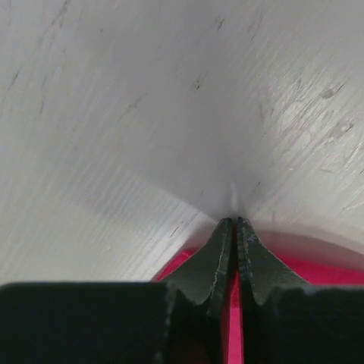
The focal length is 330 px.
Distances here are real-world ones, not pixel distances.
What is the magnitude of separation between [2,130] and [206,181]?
0.09 meters

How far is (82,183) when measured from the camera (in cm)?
15.8

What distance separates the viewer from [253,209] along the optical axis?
0.15 meters

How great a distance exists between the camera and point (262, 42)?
0.12 metres

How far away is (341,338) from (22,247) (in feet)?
0.60

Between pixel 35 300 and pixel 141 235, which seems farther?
pixel 141 235

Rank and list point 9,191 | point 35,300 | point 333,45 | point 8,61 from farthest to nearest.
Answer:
point 9,191
point 8,61
point 333,45
point 35,300

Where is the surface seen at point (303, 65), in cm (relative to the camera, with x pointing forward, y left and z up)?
(11.8, -4.5, 4.4)

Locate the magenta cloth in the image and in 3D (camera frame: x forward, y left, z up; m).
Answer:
(334, 275), at (0.165, -0.081, -0.050)

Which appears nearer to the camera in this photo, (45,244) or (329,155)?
(329,155)

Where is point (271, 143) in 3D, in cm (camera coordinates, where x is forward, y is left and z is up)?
(13.7, -3.8, 1.6)

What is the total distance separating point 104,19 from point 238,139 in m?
0.07

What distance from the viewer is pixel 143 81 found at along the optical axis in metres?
0.13

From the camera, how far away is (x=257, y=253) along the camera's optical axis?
9.8cm

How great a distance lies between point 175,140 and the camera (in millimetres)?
142

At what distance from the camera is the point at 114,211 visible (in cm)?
16.4

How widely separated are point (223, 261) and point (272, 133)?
64mm

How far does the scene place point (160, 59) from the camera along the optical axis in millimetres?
125
